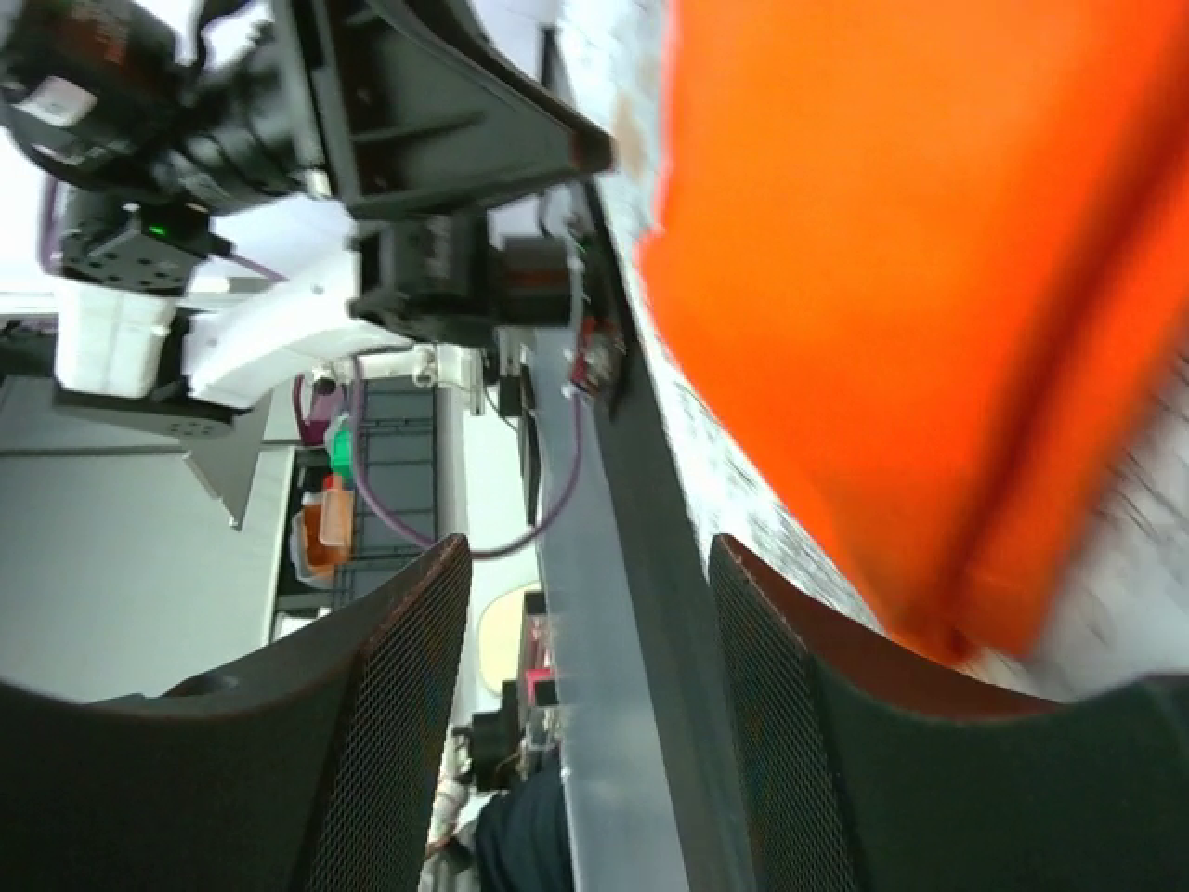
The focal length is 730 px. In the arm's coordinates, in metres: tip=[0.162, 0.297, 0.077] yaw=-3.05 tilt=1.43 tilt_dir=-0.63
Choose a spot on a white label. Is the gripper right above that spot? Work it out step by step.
White label: at (60, 103)
Spot straight below the gripper: (827, 534)
Offset right in the picture ≈ -0.168 m
Offset up in the picture ≈ 0.127 m
Picture right, in the arm's axes = (cos(yaw), sin(yaw)) = (cos(-3.05), sin(-3.05)) = (-0.996, -0.091)
Picture up, in the arm's axes = (-sin(yaw), cos(yaw)) = (0.091, -0.996)
Move = offset right × picture right + offset up × picture up = -0.168 × (-0.996, -0.091) + 0.127 × (0.091, -0.996) = (0.179, -0.111) m
Goal = tip + move = (0.162, 0.297) + (0.179, -0.111) = (0.341, 0.186) m
Distance to move = √(0.179² + (-0.111)²) = 0.211 m
Lined up (within 0.02 m)? 0.211 ≥ 0.02, so no
